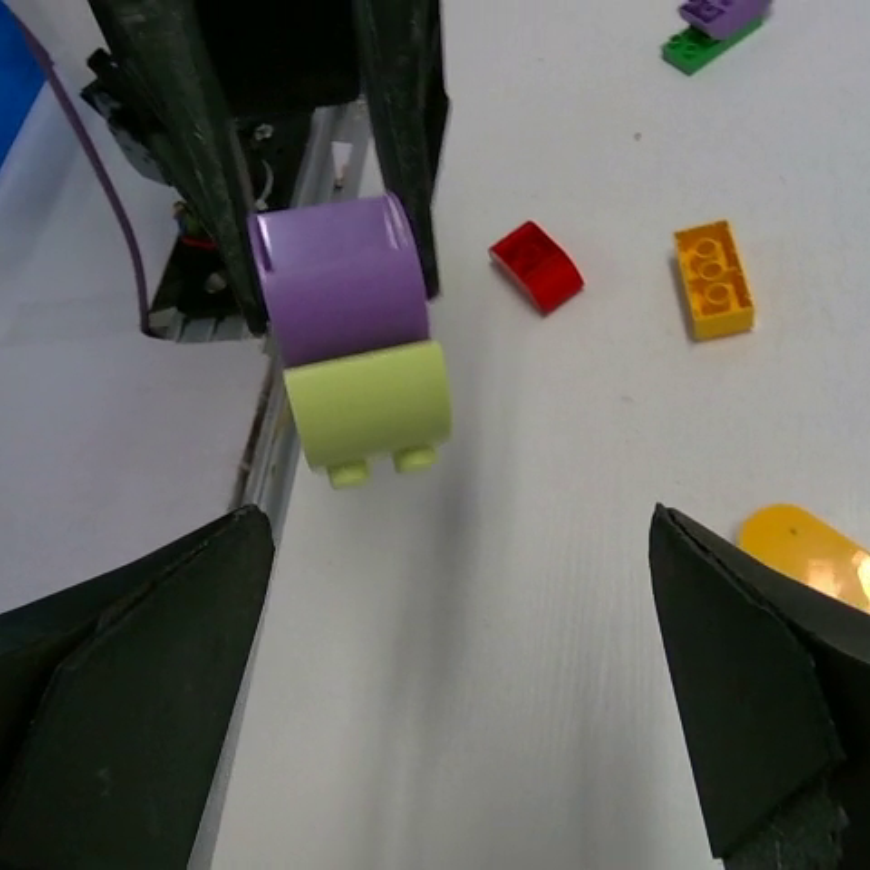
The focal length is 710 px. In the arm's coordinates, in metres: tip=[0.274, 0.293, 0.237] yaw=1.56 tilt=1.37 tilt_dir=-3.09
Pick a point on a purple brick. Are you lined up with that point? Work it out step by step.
Purple brick: pixel (341, 281)
Where the gripper would land, going straight down: (593, 685)
Offset right in the picture ~ -0.017 m
Offset up in the picture ~ 0.043 m
Picture right, in the arm's axes = (cos(yaw), sin(yaw)) = (cos(1.56), sin(1.56)) = (0.011, 1.000)
Picture up, in the arm's axes = (-sin(yaw), cos(yaw)) = (-1.000, 0.011)
Move = offset right * picture right + offset up * picture up = -0.017 * (0.011, 1.000) + 0.043 * (-1.000, 0.011) = (-0.043, -0.017) m
Target = tip + move = (0.274, 0.293) + (-0.043, -0.017) = (0.231, 0.276) m
Length of the move = sqrt((-0.043)**2 + (-0.017)**2) = 0.046 m
Lined up (within 0.02 m)? 0.046 >= 0.02, so no
